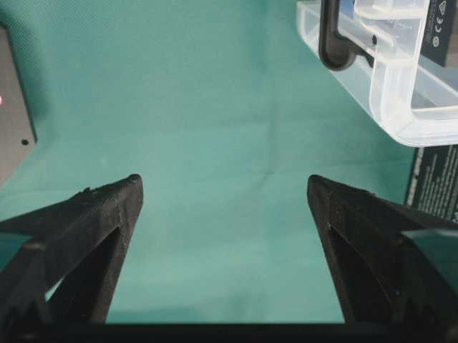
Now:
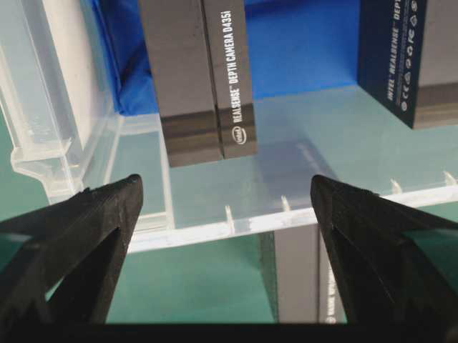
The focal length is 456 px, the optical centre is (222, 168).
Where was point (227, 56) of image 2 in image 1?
out of view
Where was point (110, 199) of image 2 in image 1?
on the gripper
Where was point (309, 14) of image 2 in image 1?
out of view
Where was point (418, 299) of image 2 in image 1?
on the gripper
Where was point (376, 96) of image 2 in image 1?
out of view
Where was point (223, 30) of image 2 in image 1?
out of view
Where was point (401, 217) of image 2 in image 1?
on the gripper
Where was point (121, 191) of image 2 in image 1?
on the gripper
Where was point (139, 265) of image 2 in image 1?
[287, 203]
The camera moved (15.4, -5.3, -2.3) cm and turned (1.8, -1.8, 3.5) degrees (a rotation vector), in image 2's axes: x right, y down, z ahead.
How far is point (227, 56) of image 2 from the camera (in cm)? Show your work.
Match in image 1: out of view, so can't triangulate
Estimated depth ~ 23.9 cm
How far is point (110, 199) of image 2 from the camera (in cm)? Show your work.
Match in image 1: it moves with the camera, so can't triangulate
Estimated depth ~ 13.3 cm
